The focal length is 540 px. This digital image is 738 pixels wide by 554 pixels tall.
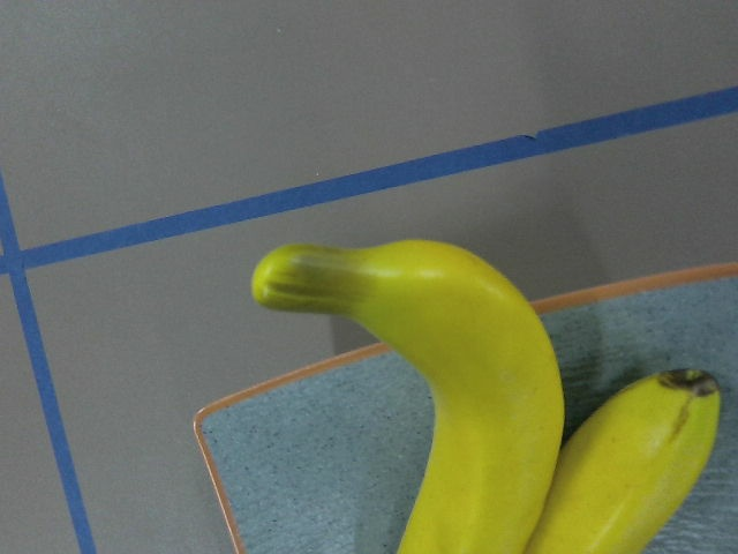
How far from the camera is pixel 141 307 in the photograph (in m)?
0.278

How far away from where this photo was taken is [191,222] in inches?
10.52

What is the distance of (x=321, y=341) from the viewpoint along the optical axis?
0.863 feet

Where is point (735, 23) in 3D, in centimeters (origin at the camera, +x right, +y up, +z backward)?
(14.9, 10.4, -21.6)

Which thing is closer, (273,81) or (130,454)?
(273,81)

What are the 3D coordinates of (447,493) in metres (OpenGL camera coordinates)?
(0.027, -0.073, -0.182)

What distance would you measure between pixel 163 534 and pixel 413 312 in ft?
0.777

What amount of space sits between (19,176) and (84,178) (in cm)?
3.9

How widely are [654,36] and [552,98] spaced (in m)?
0.046

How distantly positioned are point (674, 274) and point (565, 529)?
0.302 feet

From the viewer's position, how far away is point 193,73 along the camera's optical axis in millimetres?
258

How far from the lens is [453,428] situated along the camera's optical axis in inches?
6.69

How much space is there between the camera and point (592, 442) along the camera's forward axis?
18.2 centimetres

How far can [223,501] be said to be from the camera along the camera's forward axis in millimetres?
212

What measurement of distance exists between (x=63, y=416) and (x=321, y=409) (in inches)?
6.89

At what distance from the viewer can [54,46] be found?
0.882 feet

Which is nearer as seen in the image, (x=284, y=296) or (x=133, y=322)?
(x=284, y=296)

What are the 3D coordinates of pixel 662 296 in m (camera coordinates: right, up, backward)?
(0.096, -0.005, -0.174)

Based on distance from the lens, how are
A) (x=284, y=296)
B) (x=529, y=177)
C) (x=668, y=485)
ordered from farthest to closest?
(x=529, y=177), (x=668, y=485), (x=284, y=296)

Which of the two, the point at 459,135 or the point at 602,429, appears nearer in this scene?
the point at 602,429

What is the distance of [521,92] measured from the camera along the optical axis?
23.3cm

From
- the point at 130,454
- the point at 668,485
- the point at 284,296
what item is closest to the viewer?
the point at 284,296

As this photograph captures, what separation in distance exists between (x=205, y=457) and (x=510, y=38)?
0.705ft
